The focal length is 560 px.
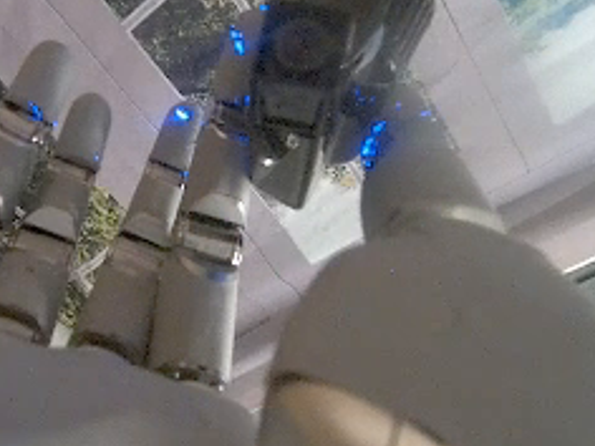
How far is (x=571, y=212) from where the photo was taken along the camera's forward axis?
77.3 cm

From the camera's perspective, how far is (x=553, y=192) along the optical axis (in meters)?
0.776

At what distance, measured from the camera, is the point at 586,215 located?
76.8 centimetres

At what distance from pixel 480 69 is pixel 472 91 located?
0.024 meters

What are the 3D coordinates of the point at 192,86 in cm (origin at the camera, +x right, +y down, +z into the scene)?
(-12.3, -14.5, 63.7)

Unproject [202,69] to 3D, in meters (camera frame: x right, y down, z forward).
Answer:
(-0.110, -0.161, 0.628)

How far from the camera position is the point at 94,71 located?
0.606m

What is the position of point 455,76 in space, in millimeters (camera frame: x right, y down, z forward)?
(169, -152, 679)

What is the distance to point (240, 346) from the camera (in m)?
0.857

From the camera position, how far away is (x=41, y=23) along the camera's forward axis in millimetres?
568

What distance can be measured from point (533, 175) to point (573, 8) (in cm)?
18.5

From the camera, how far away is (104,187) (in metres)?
0.684

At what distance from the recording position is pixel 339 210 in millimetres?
754

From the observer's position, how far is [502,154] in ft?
2.427
